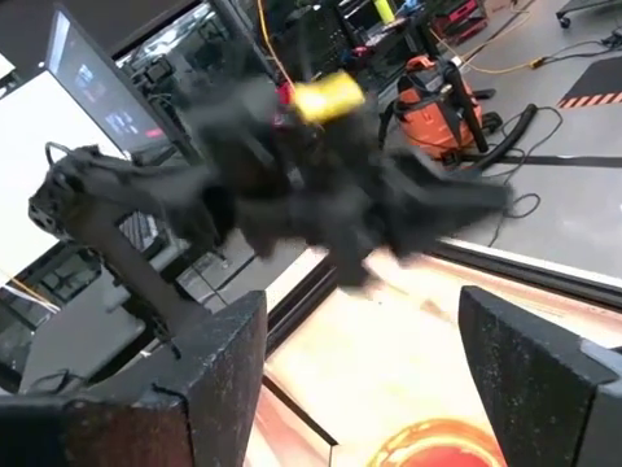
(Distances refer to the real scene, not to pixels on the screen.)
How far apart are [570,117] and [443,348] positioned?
252.0 cm

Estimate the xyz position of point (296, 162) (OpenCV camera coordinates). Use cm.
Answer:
(-1.0, -5.1, 30.4)

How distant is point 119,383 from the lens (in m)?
0.06

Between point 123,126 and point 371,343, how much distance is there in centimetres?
89.6

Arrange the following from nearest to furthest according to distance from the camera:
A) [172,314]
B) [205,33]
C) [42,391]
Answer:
[172,314] → [42,391] → [205,33]

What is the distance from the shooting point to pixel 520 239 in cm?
192.3

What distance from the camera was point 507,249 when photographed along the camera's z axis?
1.92 m

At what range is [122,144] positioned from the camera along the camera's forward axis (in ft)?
4.18

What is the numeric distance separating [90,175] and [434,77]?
8.473ft

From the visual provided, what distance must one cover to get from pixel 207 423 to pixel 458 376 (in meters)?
0.49

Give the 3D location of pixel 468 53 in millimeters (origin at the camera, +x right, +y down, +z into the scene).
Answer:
(1638, -1864, 4297)

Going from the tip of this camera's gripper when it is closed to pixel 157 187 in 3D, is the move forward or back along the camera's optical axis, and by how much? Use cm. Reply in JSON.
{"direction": "forward", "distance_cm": 30.2}

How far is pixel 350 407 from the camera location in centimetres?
55.5

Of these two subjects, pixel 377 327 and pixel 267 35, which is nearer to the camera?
pixel 377 327

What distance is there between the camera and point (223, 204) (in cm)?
33.8

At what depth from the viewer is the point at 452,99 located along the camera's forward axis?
2595mm

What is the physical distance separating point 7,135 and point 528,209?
338.1cm

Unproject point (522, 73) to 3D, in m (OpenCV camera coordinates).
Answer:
(1.691, -1.276, 3.276)

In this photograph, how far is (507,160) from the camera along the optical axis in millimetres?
2489

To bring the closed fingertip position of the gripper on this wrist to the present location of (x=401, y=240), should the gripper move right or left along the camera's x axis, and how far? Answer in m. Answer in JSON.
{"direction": "right", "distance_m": 0.044}

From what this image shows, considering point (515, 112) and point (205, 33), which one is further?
point (205, 33)

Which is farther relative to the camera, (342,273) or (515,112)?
(515,112)

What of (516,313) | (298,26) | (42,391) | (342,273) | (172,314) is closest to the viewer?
(516,313)

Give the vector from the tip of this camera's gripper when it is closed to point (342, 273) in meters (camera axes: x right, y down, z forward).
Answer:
(0.004, 0.005, 0.138)

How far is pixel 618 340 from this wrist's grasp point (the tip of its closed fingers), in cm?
44.5

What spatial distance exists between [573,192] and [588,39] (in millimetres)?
1894

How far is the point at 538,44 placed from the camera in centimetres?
353.7
